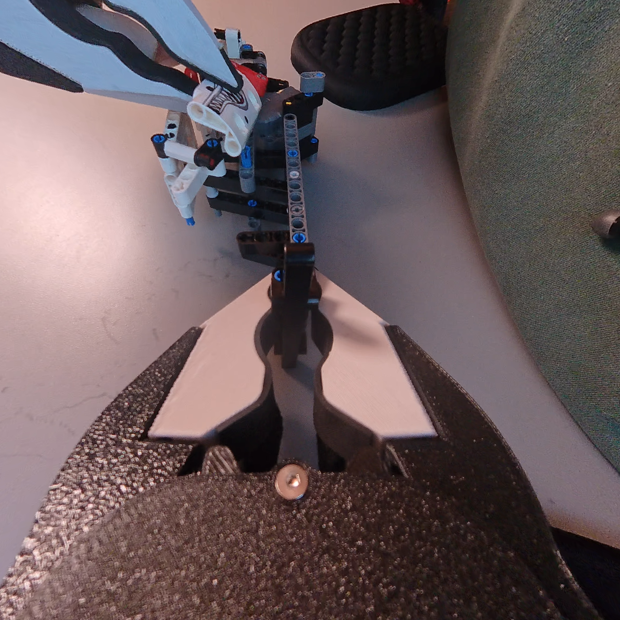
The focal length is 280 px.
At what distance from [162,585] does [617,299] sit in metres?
0.194

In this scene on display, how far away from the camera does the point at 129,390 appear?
0.073 metres

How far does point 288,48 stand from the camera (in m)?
0.292

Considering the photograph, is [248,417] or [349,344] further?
[349,344]

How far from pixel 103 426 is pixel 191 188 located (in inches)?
4.23

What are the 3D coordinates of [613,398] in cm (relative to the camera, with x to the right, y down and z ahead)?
(14.9, 4.3, 14.7)

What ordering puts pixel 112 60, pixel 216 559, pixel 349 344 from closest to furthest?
pixel 216 559
pixel 349 344
pixel 112 60

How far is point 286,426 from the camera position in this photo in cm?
15.3

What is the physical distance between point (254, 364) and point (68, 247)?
18.0 centimetres

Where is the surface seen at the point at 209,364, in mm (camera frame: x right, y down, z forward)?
(-29, 16, 81)

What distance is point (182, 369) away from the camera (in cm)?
7.9

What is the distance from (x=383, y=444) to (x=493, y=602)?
0.027 m

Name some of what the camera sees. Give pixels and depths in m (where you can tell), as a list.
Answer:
- bright metal screw (292, 482): 0.054 m
- bench (53, 257): 0.173 m
- model (255, 140)
- grey beam (295, 183): 0.131 m
- chair seat (372, 55): 0.267 m

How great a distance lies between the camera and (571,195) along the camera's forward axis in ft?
0.479

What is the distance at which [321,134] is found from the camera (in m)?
0.246

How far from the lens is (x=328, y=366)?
8.2cm

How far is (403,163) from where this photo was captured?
0.797 ft
